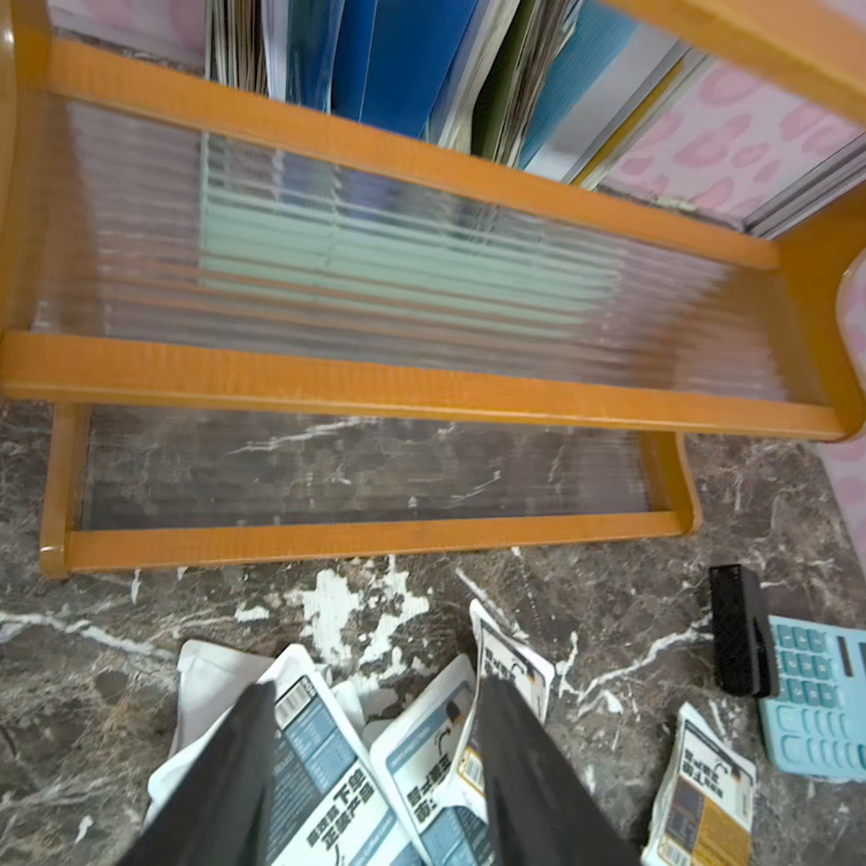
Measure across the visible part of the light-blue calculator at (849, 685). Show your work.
True size ≈ 13.1 cm
Edge pixels: (838, 779), (857, 630)
Size in the image = sqrt((857 - 838)^2 + (779 - 630)^2) = 150 px
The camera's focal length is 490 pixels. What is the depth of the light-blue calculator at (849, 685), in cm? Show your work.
Depth = focal length * true size / size in the image = 490 * 13.1 / 150 = 42.8 cm
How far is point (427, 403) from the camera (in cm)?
20.8
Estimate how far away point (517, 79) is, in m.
0.296
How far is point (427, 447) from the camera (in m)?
0.387
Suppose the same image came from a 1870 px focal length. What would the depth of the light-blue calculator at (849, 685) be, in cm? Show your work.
Depth = focal length * true size / size in the image = 1870 * 13.1 / 150 = 163.3 cm
